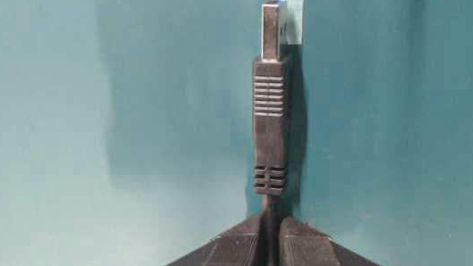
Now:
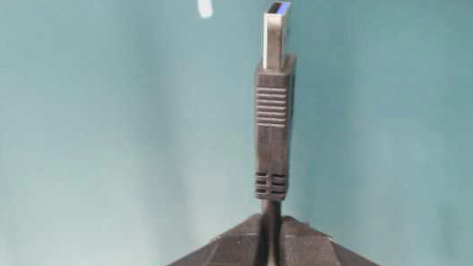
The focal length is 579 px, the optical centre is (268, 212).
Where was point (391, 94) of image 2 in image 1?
out of view
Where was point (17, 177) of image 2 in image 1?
out of view
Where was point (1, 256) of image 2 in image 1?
out of view
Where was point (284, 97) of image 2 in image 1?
moved
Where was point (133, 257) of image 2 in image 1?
out of view
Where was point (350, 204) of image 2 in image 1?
out of view
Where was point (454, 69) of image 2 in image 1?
out of view
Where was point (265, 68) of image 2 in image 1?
moved
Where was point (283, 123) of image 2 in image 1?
moved
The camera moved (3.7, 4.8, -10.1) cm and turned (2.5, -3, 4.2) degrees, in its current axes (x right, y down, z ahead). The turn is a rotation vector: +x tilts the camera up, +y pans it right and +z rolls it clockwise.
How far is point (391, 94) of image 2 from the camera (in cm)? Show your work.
In image 1: out of view, so can't triangulate
Estimated depth ≈ 25.0 cm
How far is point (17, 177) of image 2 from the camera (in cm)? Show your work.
In image 1: out of view, so can't triangulate
Estimated depth ≈ 27.8 cm
